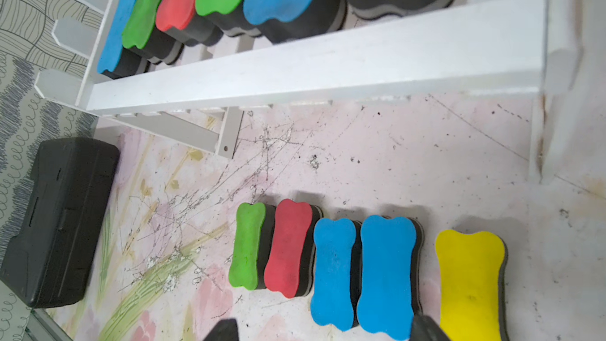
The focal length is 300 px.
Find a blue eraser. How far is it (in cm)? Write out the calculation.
Position in the image: (335, 233)
Edge pixels: (314, 273), (359, 275)
Size in the image = √((359 − 314)² + (275 − 273)²) = 45 px
Physical size ≈ 3.5 cm
Depth = focal length × physical size ÷ size in the image = 300 × 3.5 ÷ 45 = 23.3 cm
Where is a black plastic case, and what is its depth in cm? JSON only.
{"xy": [48, 258], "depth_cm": 42.1}
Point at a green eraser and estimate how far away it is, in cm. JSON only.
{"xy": [254, 217], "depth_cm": 27.5}
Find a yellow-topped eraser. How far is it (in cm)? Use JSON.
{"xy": [472, 256], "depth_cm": 17.3}
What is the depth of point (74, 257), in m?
0.44
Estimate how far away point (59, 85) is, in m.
0.21
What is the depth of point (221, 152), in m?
0.33
